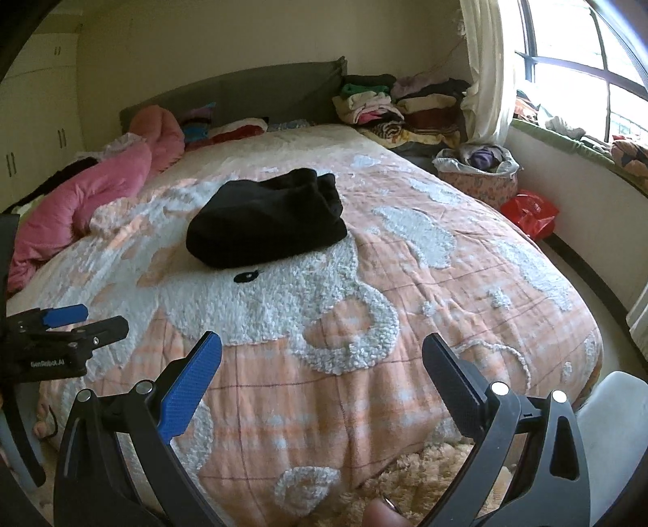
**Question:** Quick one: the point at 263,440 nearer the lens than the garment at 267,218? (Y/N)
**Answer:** Y

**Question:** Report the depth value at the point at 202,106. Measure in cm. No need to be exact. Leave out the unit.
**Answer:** 155

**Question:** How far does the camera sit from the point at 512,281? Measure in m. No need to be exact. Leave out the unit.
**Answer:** 0.24

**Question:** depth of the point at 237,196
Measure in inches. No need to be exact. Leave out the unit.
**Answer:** 14

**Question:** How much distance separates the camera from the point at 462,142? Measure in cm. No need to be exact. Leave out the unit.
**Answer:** 142

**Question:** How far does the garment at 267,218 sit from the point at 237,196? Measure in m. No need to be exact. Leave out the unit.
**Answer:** 0.12

